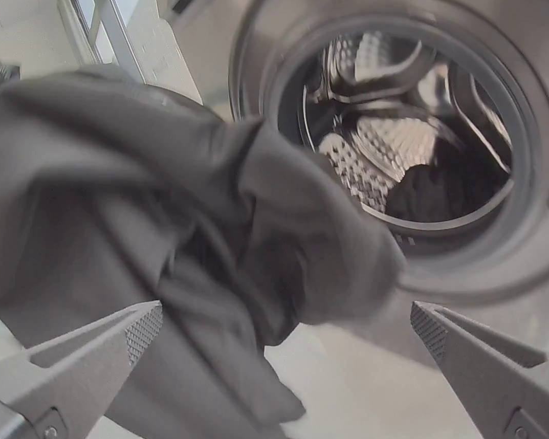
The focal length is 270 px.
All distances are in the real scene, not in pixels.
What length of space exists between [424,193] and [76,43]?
13.417 feet

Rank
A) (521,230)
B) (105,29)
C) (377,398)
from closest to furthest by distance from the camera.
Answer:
1. (521,230)
2. (377,398)
3. (105,29)

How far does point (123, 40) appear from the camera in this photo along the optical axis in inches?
76.23

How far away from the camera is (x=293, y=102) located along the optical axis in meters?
0.345

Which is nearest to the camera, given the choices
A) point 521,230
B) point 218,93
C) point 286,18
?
point 521,230

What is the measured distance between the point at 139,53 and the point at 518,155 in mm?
2668

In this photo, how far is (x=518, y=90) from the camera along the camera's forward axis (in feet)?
0.447

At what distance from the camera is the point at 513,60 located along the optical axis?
0.126 m

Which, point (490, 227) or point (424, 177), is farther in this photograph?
point (424, 177)

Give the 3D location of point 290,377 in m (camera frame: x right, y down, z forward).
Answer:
(0.035, 0.373, 0.591)

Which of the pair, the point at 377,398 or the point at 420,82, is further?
the point at 377,398

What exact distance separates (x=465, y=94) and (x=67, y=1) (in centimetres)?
431.4

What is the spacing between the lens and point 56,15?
2311 millimetres

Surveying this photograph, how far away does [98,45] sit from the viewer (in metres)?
2.498

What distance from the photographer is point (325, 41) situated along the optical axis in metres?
0.216

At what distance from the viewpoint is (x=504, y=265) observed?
23.1cm

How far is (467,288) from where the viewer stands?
11.19 inches

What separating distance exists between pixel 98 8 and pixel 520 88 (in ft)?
10.370

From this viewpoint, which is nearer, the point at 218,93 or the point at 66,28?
the point at 218,93

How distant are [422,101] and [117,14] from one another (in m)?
2.800

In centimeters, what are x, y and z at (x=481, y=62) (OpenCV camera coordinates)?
(15.5, -11.0, 14.2)

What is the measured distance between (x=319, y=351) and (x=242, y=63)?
62.8cm

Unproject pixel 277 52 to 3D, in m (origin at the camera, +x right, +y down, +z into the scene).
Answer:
(0.003, -0.190, 0.266)
